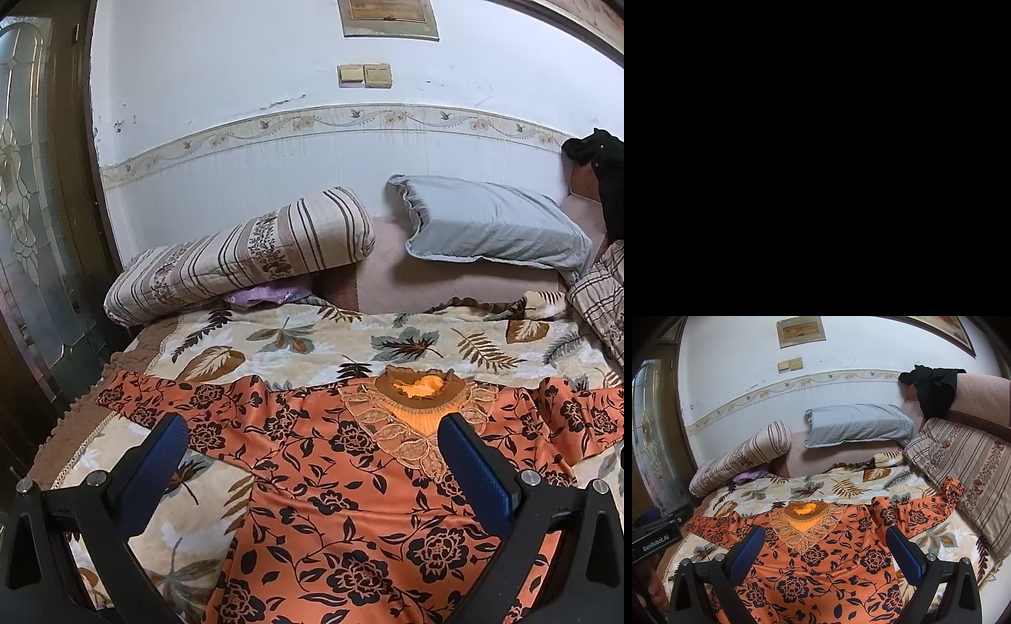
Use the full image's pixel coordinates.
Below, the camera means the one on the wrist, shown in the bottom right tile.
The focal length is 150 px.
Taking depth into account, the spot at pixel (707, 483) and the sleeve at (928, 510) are 1073 mm apart.
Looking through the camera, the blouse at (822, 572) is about 305 mm away.
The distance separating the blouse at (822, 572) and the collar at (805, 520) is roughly 207 mm.
